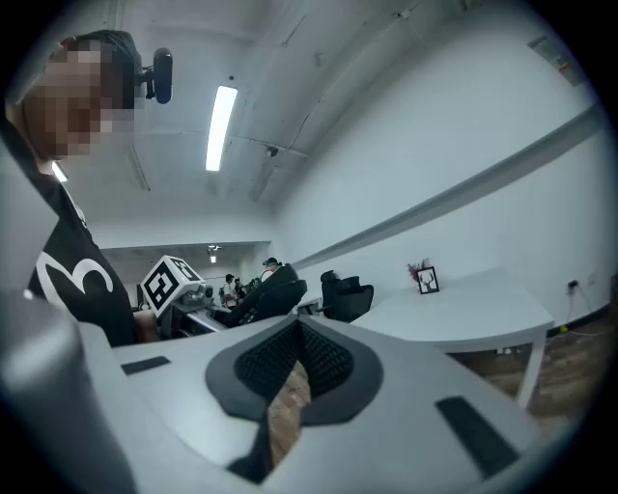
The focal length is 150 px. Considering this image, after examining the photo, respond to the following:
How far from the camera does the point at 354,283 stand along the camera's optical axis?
1.34 meters

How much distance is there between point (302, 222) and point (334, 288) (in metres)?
1.19

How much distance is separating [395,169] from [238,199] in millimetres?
2808

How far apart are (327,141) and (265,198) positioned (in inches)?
69.03

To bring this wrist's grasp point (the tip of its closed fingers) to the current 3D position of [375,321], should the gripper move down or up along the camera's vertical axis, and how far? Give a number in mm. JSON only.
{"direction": "down", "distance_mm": 398}

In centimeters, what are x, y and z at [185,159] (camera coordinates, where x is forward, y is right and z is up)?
(174.1, -194.4, 138.2)

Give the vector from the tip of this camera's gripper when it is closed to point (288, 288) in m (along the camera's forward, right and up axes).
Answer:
(0.104, -0.021, -0.012)

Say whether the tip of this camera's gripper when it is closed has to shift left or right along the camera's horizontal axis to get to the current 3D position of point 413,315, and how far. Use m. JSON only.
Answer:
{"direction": "right", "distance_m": 0.587}

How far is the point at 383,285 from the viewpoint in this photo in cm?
145.9

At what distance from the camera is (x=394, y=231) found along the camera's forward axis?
134.0 centimetres

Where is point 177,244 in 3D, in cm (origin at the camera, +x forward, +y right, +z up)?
(194.5, -214.1, 1.3)

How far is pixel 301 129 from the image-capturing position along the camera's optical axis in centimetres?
165.8

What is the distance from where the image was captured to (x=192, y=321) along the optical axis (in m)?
0.16

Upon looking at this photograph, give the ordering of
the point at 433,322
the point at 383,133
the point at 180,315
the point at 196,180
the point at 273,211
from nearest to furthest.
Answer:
the point at 180,315 < the point at 433,322 < the point at 383,133 < the point at 196,180 < the point at 273,211

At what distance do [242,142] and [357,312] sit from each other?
8.503 feet

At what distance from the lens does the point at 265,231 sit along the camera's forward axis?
2955 mm

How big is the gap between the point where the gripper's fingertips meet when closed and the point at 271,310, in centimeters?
11.2

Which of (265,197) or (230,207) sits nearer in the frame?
(230,207)

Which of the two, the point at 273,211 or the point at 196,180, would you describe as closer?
the point at 196,180

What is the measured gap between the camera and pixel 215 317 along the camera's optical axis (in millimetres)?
227

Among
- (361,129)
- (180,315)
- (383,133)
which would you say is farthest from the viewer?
(361,129)

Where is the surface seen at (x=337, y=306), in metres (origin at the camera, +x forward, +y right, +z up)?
(1.477, 0.328, -0.654)

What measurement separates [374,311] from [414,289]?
505 mm

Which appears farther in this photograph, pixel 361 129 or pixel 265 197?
pixel 265 197

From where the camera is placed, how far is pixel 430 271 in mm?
885

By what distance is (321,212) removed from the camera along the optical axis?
199.5 centimetres

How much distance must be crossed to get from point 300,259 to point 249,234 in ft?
3.73
